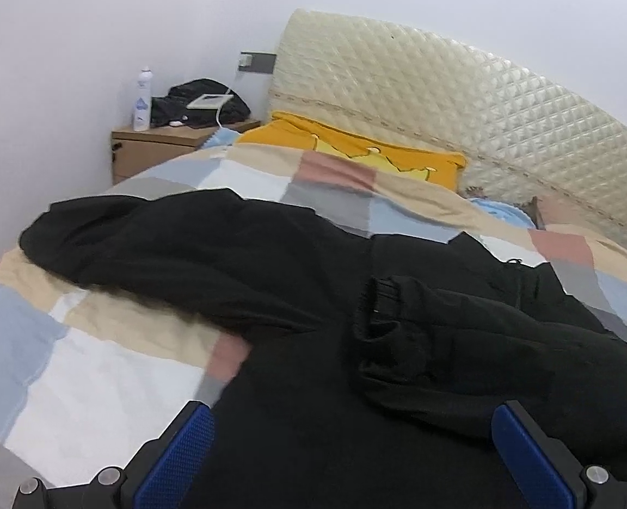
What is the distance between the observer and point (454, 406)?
22.6 cm

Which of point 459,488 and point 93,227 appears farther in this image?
point 93,227

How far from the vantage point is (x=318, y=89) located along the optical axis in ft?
3.384

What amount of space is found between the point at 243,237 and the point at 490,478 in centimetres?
34.7

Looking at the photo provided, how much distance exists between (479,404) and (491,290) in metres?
0.240

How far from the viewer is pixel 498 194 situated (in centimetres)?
98.3

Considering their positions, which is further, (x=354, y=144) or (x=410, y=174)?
(x=354, y=144)

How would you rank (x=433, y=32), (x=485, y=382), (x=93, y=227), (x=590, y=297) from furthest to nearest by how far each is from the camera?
1. (x=433, y=32)
2. (x=590, y=297)
3. (x=93, y=227)
4. (x=485, y=382)

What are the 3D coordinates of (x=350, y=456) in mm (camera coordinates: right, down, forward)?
(23, 137, 198)

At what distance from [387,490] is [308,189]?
1.987 feet

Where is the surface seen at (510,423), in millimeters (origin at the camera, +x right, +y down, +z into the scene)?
(63, 53, 84)

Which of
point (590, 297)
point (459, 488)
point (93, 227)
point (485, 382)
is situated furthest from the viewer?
point (590, 297)

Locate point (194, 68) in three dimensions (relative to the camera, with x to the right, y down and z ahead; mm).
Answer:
(-535, -824, 1239)

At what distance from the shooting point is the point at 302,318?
0.323m

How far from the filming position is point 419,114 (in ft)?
3.186

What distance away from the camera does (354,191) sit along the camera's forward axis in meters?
0.725

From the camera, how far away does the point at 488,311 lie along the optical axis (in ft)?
0.824

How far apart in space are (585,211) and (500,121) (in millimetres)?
435

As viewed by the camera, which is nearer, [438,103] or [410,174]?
[410,174]

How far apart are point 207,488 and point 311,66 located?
1153 millimetres

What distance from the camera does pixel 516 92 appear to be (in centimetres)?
84.1

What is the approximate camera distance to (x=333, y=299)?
1.159ft

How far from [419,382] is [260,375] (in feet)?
0.428
